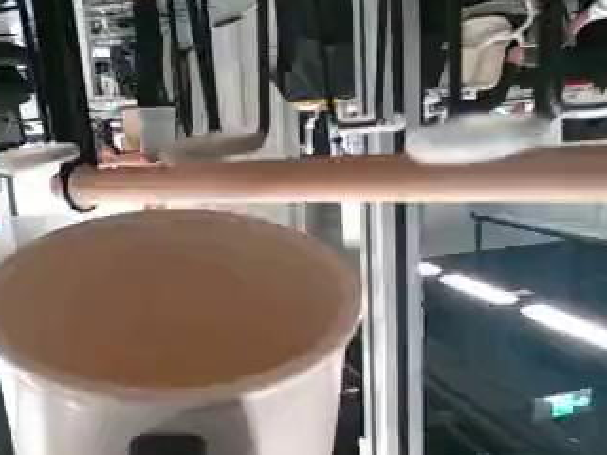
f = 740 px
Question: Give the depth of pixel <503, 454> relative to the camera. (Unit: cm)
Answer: I'd say 468.6 centimetres.

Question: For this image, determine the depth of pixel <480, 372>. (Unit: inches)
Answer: The camera is 223.9 inches from pixel <480, 372>.

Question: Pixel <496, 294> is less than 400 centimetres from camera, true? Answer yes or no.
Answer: No.

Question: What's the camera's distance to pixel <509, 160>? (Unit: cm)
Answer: Roughly 19.8 centimetres from the viewpoint.

